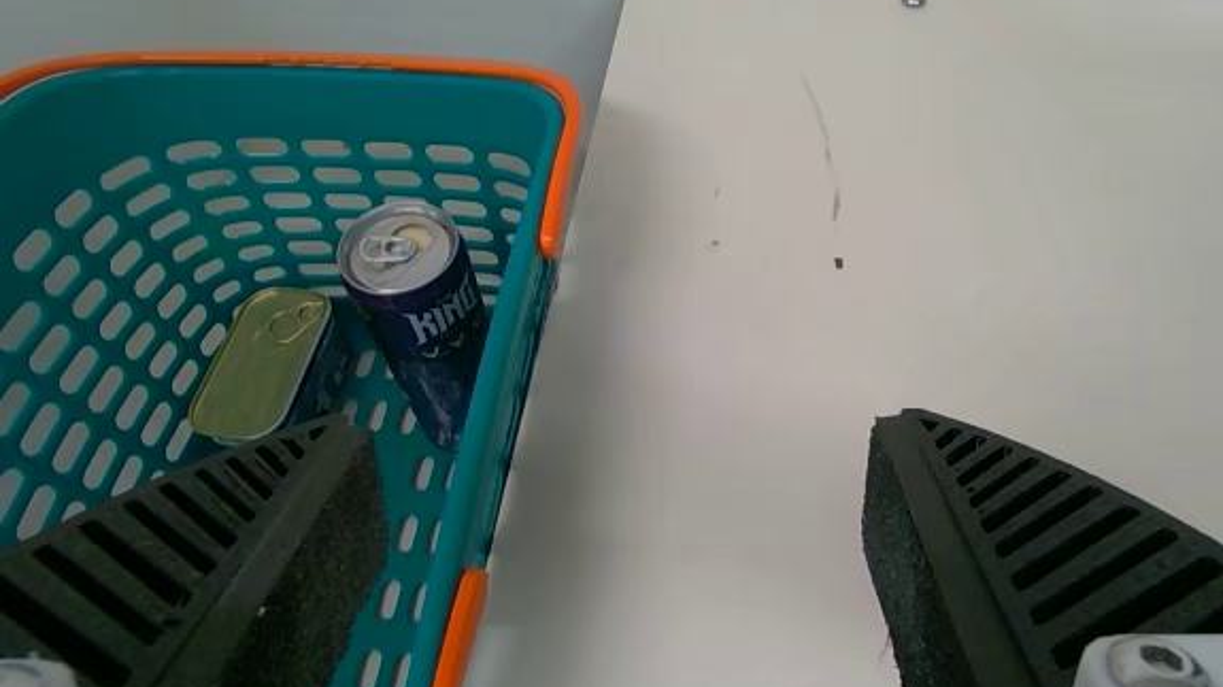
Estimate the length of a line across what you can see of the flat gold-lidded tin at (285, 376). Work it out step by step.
Physical span ≈ 6.8 cm
Endpoints: (221, 344), (330, 398)
Span in pixels = √((330 − 221)² + (398 − 344)²) = 122 px
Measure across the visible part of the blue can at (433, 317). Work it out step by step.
Physical span ≈ 5.3 cm
Endpoints: (380, 347), (478, 293)
Span in pixels = √((478 − 380)² + (347 − 293)²) = 112 px
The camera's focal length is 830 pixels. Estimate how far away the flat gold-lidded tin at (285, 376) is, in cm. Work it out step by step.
Depth = focal length × physical span ÷ span in pixels = 830 × 6.8 ÷ 122 = 46.3 cm
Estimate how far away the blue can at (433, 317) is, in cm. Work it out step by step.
Depth = focal length × physical span ÷ span in pixels = 830 × 5.3 ÷ 112 = 39.3 cm
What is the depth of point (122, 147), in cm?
41.4
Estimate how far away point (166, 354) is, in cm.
45.6
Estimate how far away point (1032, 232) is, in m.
0.394
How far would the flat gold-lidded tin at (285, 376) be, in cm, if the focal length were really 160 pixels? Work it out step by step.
Depth = focal length × physical span ÷ span in pixels = 160 × 6.8 ÷ 122 = 8.9 cm
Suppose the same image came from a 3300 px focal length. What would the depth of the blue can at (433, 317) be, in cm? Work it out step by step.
Depth = focal length × physical span ÷ span in pixels = 3300 × 5.3 ÷ 112 = 156.2 cm
